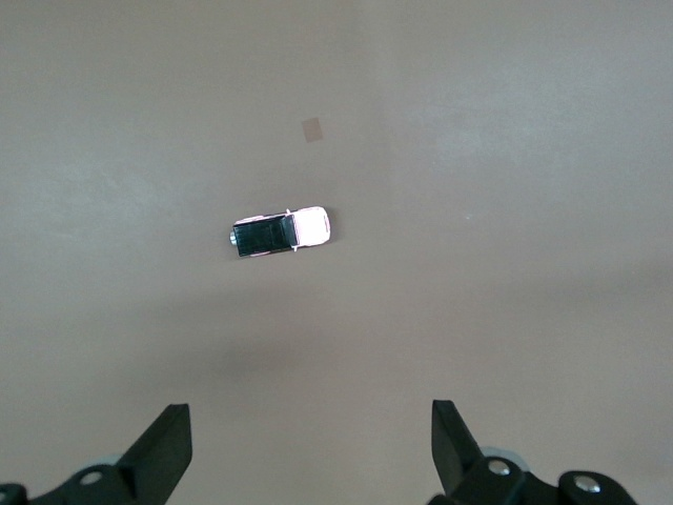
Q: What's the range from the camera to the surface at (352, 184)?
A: 22.2 inches
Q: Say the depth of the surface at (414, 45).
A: 21.1 inches
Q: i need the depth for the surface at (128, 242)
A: 23.0 inches
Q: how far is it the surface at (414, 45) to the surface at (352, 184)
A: 7.8 inches
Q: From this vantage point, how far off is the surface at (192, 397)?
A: 24.1 inches
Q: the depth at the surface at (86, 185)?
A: 22.7 inches
